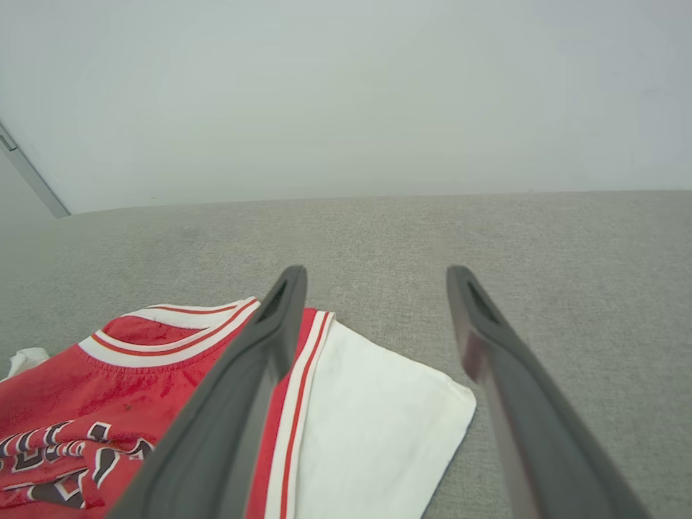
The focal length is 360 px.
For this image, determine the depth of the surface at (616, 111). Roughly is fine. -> 466 mm
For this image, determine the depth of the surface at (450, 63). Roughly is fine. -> 485 mm
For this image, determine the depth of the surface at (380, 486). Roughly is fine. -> 199 mm
